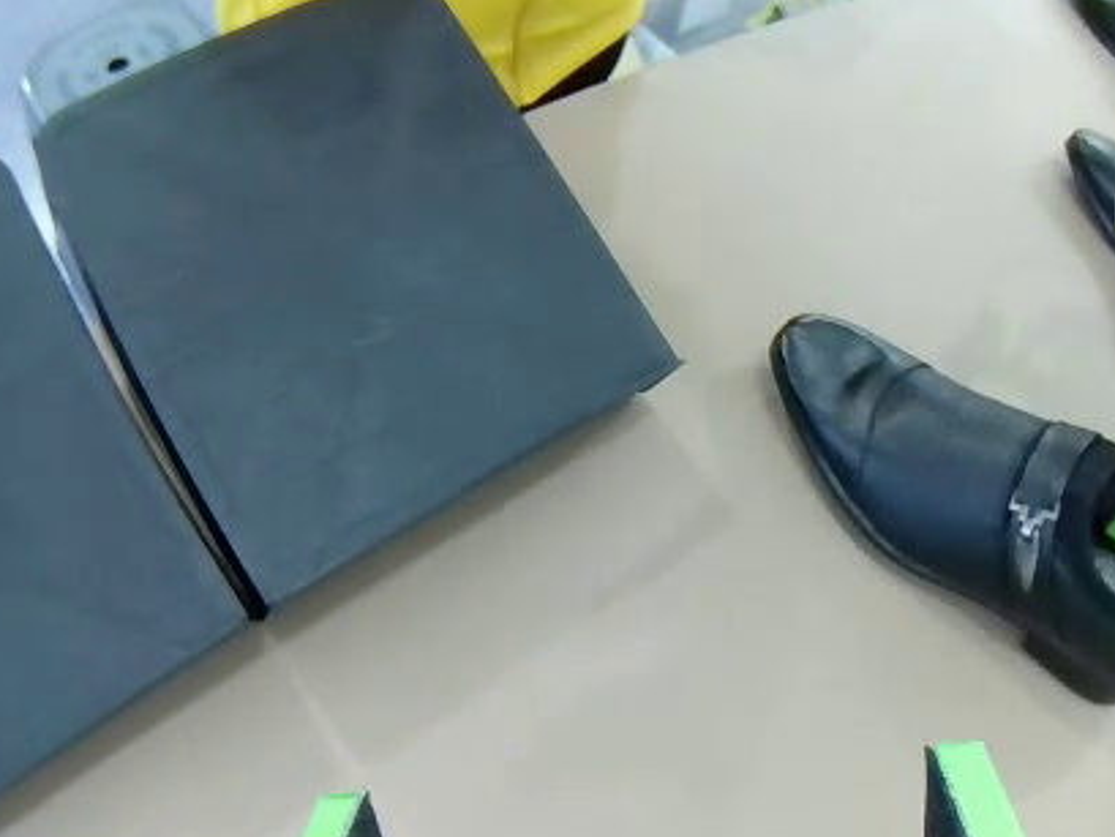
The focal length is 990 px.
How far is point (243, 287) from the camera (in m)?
0.387
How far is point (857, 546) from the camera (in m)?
0.503
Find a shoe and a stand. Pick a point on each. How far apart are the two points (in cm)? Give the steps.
Shoe: pixel (993, 500), depth ≈ 44.9 cm
Stand: pixel (333, 254), depth ≈ 40.4 cm
Offset in the image plane ≈ 31.7 cm
Depth offset = 44.9 - 40.4 = 4.5 cm
Total distance = sqrt(offset in the image plane^2 + depth offset^2) = sqrt(31.7^2 + 4.5^2) = 32.0 cm
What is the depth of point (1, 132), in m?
1.506
